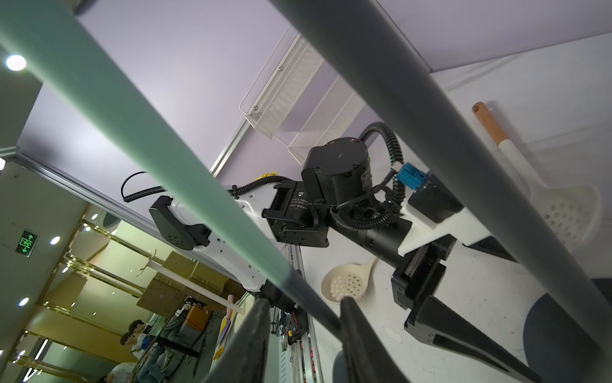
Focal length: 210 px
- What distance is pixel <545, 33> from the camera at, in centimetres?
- About 40.5cm.
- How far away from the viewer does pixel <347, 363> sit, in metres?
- About 0.076m.
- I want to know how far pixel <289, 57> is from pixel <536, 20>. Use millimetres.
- About 557mm.
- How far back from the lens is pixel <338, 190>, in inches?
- About 8.4in.
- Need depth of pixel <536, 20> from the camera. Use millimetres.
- About 400mm.
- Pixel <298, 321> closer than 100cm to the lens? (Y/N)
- Y.
